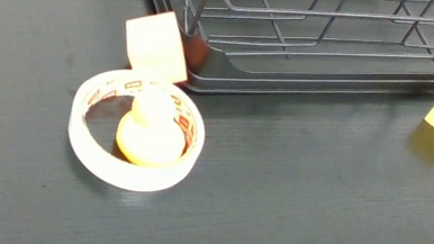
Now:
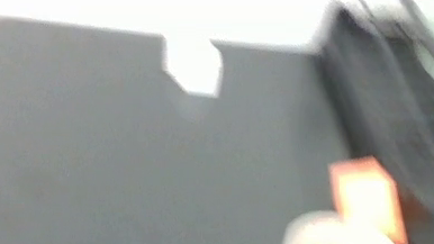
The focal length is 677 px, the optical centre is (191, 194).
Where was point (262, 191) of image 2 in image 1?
[42, 35]
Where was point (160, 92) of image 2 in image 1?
out of view
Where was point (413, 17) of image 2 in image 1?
out of view
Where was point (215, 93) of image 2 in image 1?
out of view
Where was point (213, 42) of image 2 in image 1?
out of view
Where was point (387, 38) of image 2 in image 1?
out of view
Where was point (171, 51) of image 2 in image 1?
out of view
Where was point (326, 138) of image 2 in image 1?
out of view
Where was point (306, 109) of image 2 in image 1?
out of view
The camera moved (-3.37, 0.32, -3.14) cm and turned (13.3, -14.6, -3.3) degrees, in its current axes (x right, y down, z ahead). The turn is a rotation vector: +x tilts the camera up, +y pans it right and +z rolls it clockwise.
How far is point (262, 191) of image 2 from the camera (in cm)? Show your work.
In image 1: (42, 35)
Lens distortion: small
With the camera's turn undone = (42, 35) rotated by (-13.3, 14.6, 3.3) degrees = (224, 194)
Disparity in x = 224 - 262 = -38 px
Pixels from centre = 224 - 191 = 33 px
Depth = (focal length * move right - pixels from centre * move ahead) / disparity = (677 * (-3.37) - 33 * (-3.14)) / (-38) = (-2281.49 - (-103.62)) / (-38) = -2177.87 / (-38) = 57.3 cm
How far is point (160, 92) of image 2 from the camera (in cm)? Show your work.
In image 1: out of view, so can't triangulate
Estimated depth ≈ 65.3 cm
